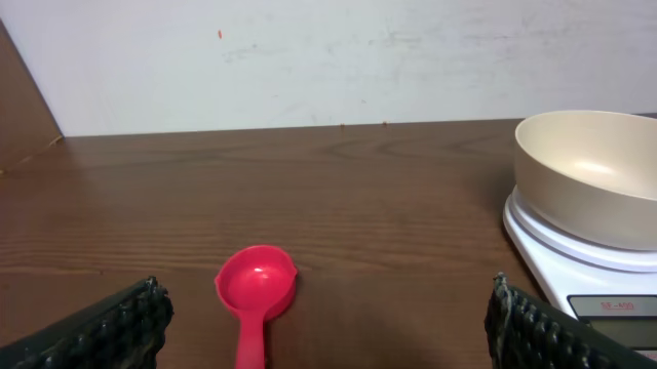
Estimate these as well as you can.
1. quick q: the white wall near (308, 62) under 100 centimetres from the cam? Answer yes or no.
Yes
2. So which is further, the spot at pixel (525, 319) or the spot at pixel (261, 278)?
The spot at pixel (261, 278)
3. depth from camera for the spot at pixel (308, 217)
Roughly 38.4 centimetres
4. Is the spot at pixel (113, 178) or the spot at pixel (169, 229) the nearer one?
The spot at pixel (169, 229)
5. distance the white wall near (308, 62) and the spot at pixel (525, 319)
Roughly 52.8 centimetres
